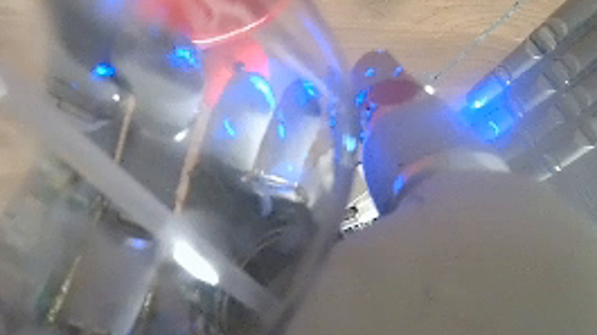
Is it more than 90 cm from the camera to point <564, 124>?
No

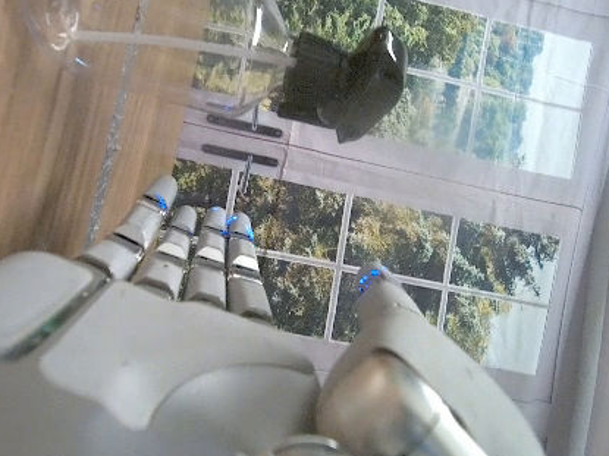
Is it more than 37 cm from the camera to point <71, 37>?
No

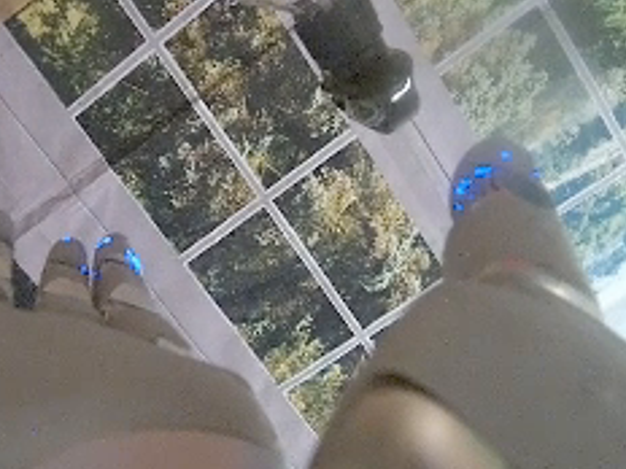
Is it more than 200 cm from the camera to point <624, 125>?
No

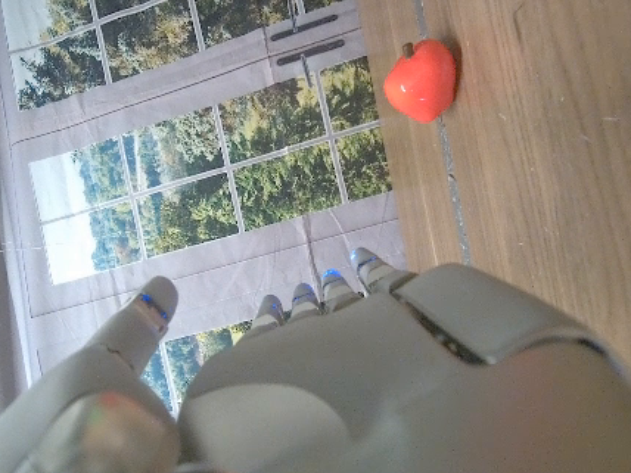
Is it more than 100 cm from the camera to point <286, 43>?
No

